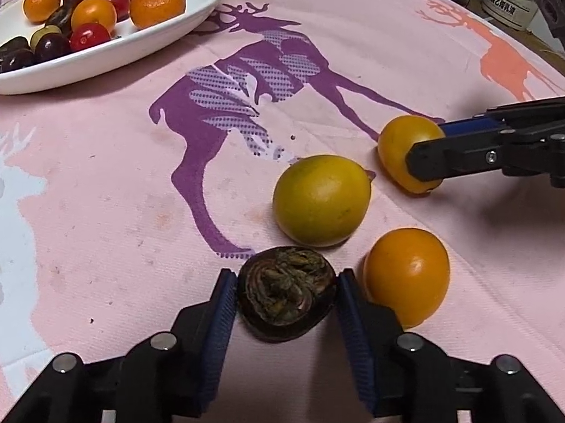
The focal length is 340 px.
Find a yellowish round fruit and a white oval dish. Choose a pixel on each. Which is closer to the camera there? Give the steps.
Yellowish round fruit: pixel (321, 201), depth ≈ 12.3 cm
White oval dish: pixel (192, 19), depth ≈ 19.7 cm
Compare the depths: 12.3 < 19.7
Closer to the camera: yellowish round fruit
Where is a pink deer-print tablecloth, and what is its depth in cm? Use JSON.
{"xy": [84, 176], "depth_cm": 15.1}
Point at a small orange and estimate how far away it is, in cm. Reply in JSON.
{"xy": [407, 274], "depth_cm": 10.7}
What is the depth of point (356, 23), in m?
0.28
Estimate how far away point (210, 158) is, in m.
0.17
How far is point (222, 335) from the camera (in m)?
0.09
